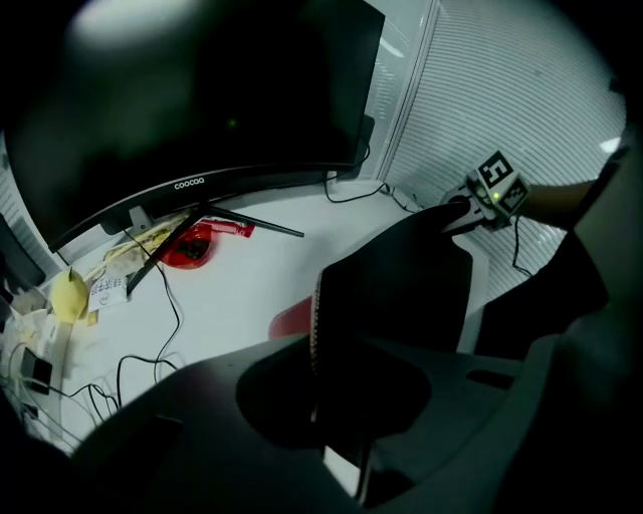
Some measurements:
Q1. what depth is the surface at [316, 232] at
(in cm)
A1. The depth is 30.1 cm.

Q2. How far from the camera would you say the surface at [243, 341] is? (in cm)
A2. Its depth is about 14.4 cm.

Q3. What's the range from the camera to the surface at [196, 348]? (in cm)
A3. Somewhere near 12.1 cm.

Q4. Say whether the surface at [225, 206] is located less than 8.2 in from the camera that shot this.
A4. No

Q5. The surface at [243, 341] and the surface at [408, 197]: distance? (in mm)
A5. Roughly 758 mm in a straight line.

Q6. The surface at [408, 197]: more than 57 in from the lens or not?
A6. No

